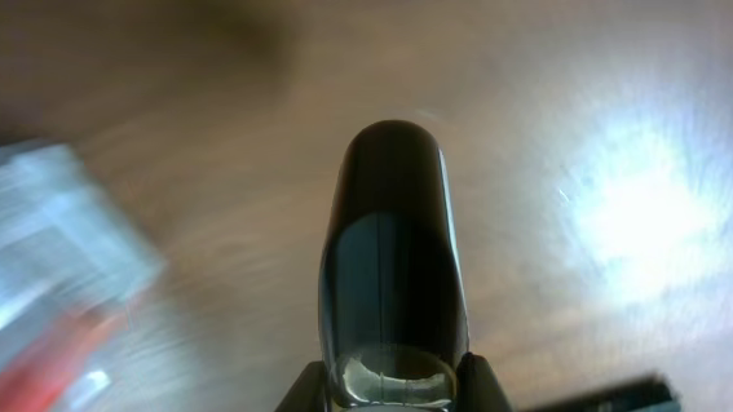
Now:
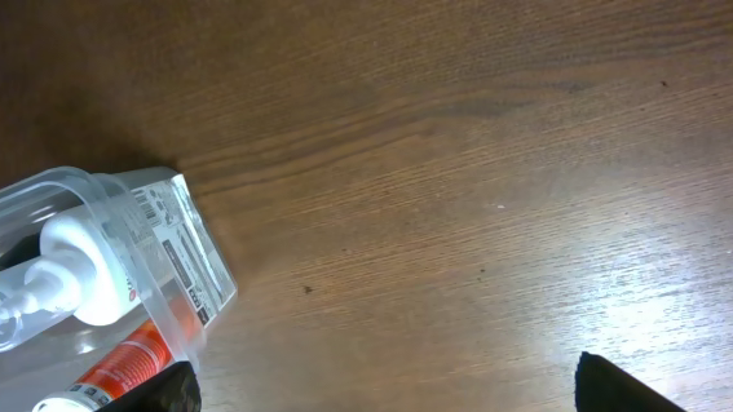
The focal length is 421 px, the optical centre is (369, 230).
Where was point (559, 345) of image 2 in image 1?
[519, 255]
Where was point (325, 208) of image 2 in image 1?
[199, 155]
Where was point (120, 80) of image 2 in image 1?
out of view
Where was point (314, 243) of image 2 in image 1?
[204, 198]
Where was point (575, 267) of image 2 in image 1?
[523, 163]
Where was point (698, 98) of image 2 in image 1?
out of view
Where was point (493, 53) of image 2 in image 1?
out of view
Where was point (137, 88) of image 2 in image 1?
out of view
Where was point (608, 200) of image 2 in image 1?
[550, 68]
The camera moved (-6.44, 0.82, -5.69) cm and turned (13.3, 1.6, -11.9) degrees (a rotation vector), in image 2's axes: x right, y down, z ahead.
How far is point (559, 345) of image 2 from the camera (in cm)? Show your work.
In image 1: (519, 255)
Lens distortion: small
With the camera's turn undone = (519, 255) rotated by (-13.3, -1.6, 11.9) degrees = (494, 386)
Shift in x = 494 - 559 = -65 px
Pixels from centre = 494 - 369 = 125 px
Depth = (focal length × move right - pixels from centre × move ahead) / shift = (421 × (-6.44) - 125 × (-5.69)) / (-65) = (-2711.24 - (-711.25)) / (-65) = -1999.99 / (-65) = 30.8 cm
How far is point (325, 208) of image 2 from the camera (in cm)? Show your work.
In image 1: (199, 155)
Lens distortion: small
With the camera's turn undone = (199, 155) rotated by (-13.3, -1.6, 11.9) degrees = (198, 218)
Shift in x = 198 - 325 = -127 px
Pixels from centre = 198 - 369 = -171 px
Depth = (focal length × move right - pixels from centre × move ahead) / shift = (421 × (-6.44) - (-171) × (-5.69)) / (-127) = (-2711.24 - 972.99) / (-127) = -3684.23 / (-127) = 29.0 cm
